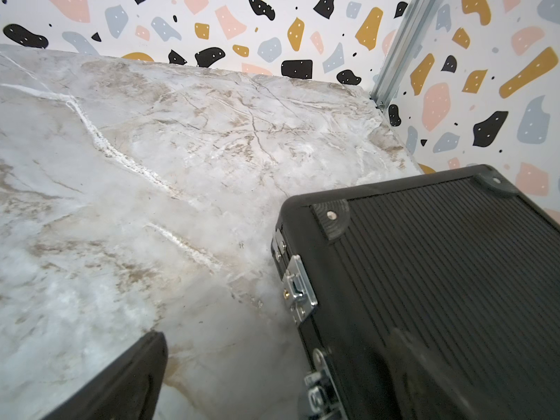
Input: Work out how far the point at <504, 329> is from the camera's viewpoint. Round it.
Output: 12 centimeters
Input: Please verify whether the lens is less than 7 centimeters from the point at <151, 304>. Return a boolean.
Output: False
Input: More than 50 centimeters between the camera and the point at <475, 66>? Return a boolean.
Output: False
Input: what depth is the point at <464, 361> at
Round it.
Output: 10 centimeters
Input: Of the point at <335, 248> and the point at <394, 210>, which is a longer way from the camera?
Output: The point at <394, 210>
